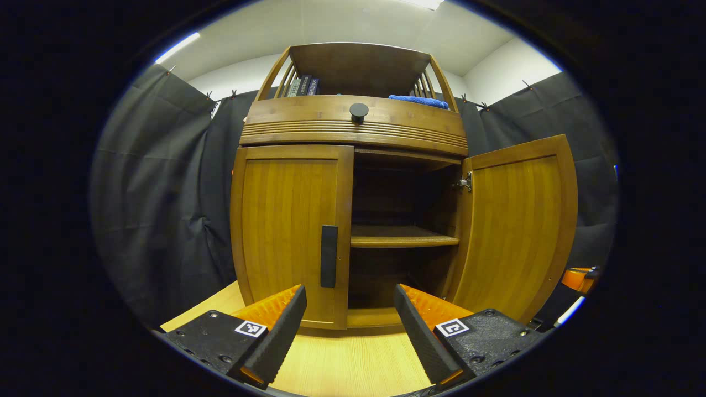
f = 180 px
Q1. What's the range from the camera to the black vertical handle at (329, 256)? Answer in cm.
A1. 31.8 centimetres.

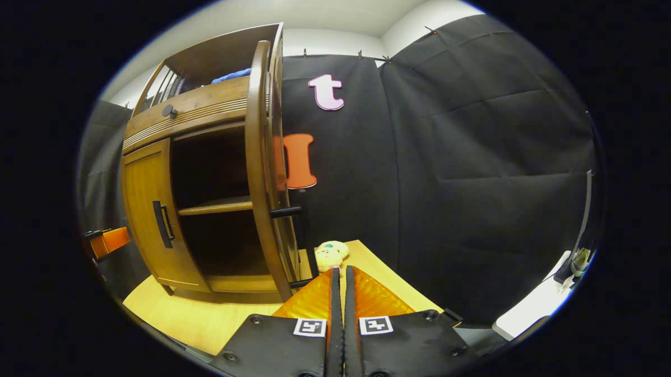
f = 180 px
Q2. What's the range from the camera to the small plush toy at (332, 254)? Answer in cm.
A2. 73.0 centimetres.

